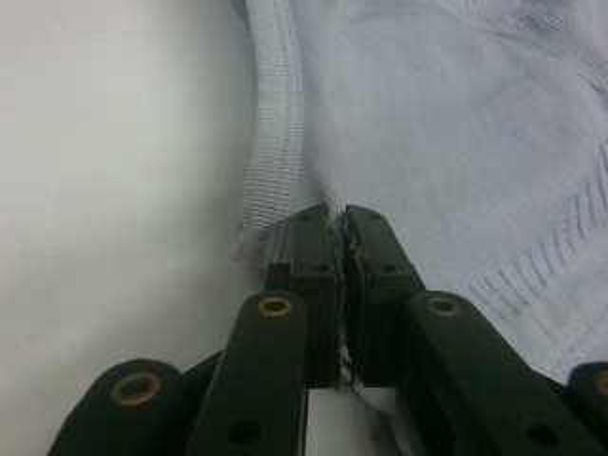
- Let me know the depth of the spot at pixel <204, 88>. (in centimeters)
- In camera coordinates, the spot at pixel <204, 88> has a depth of 16.7 centimeters.
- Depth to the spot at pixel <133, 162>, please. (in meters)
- The spot at pixel <133, 162> appears at a camera distance of 0.147 meters.
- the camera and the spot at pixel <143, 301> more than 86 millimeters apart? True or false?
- True
